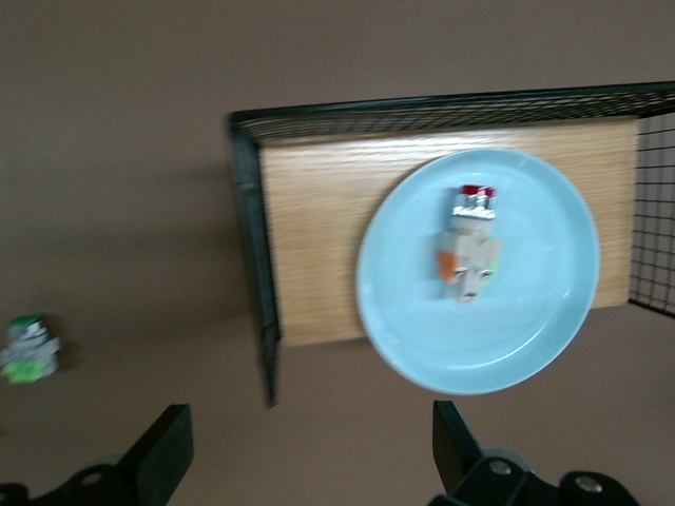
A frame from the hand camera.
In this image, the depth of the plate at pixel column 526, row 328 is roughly 0.335m.
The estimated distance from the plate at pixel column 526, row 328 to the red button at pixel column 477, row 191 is 0.124m.
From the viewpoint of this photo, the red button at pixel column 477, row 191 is 0.303m away.
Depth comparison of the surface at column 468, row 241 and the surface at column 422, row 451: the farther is the surface at column 422, row 451.
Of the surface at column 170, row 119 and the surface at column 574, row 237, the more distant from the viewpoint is the surface at column 170, row 119.
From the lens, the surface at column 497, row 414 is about 0.536m away.
